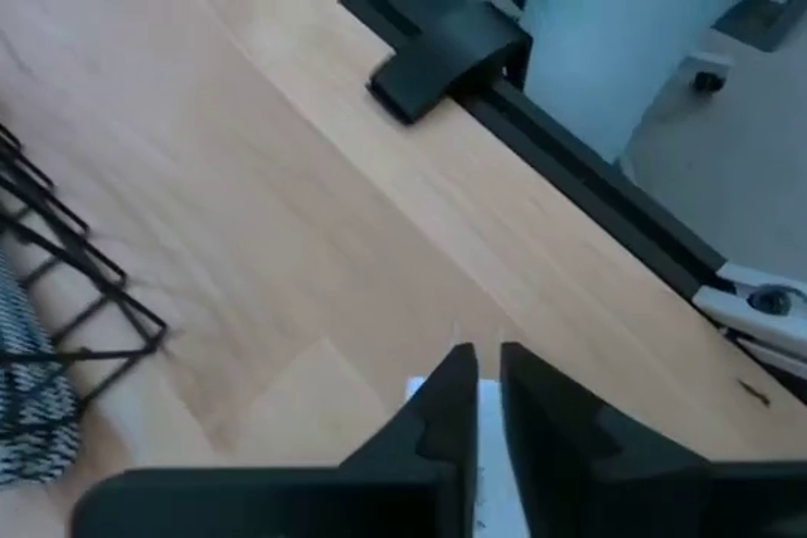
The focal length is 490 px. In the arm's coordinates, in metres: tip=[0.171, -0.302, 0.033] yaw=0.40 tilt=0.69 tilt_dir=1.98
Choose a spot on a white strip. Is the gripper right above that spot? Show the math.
White strip: pixel (490, 440)
Spot straight below the gripper: (473, 380)
Gap right in the image ≈ 0.003 m
Gap up in the image ≈ -0.018 m
Image right, in the arm's axes = (cos(yaw), sin(yaw)) = (cos(0.40), sin(0.40)) = (0.921, 0.389)
Image up, in the arm's axes = (-sin(yaw), cos(yaw)) = (-0.389, 0.921)
Move = gap right * image right + gap up * image up = 0.003 * (0.921, 0.389) + (-0.018) * (-0.389, 0.921) = (0.010, -0.015) m
Target = tip + move = (0.171, -0.302) + (0.010, -0.015) = (0.181, -0.317) m
Distance to move = sqrt(0.010^2 + (-0.015)^2) = 0.018 m
Lined up (within 0.02 m)? 0.018 < 0.02, so yes
